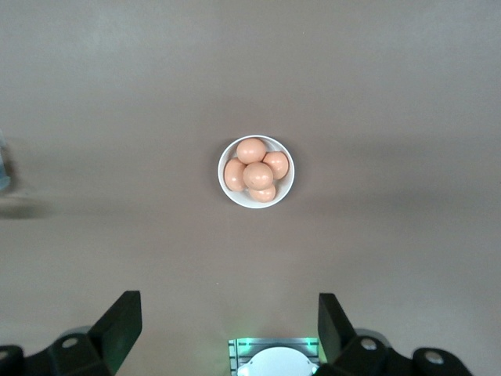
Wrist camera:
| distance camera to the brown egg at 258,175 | 44 cm. |
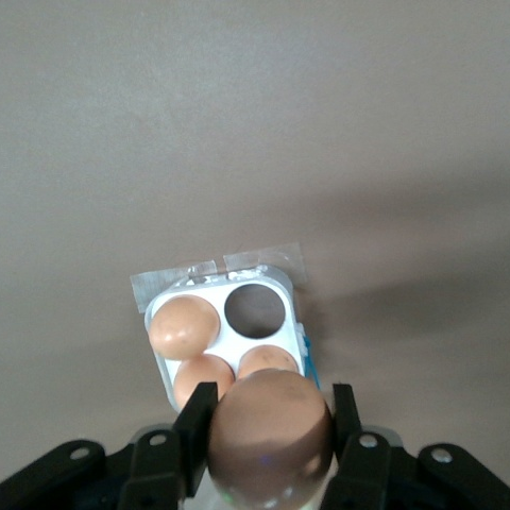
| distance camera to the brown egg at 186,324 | 26 cm. |
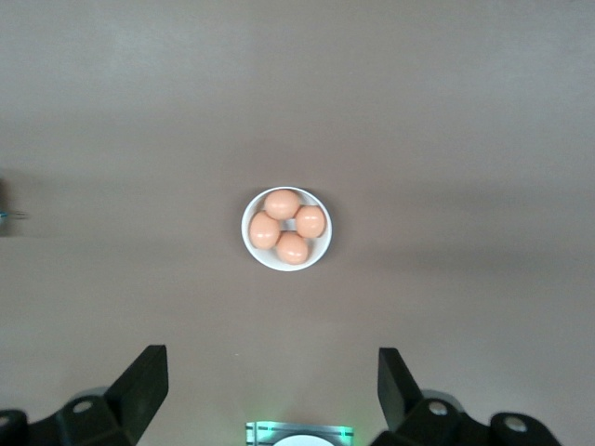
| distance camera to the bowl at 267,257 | 50 cm. |
